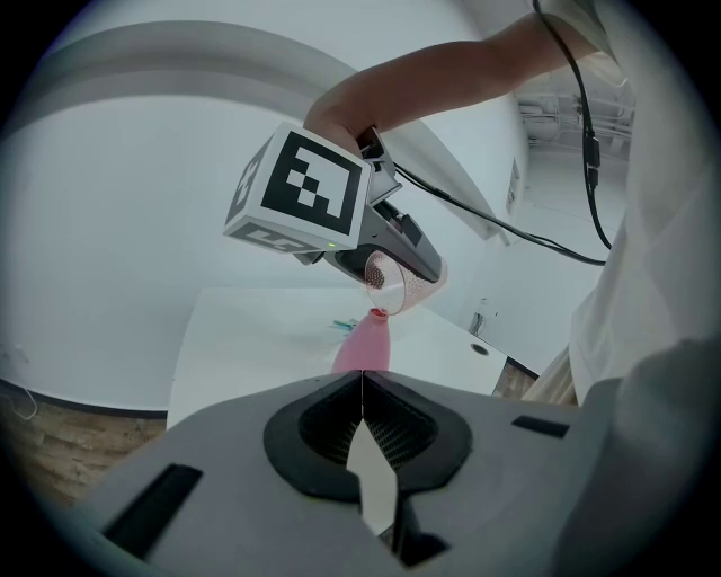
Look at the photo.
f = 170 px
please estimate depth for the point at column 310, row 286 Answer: around 663 mm
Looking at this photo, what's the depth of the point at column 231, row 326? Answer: around 320 mm
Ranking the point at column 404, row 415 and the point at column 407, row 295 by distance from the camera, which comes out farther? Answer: the point at column 407, row 295
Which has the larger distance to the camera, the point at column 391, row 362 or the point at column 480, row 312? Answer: the point at column 480, row 312
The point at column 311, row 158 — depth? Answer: around 71 mm
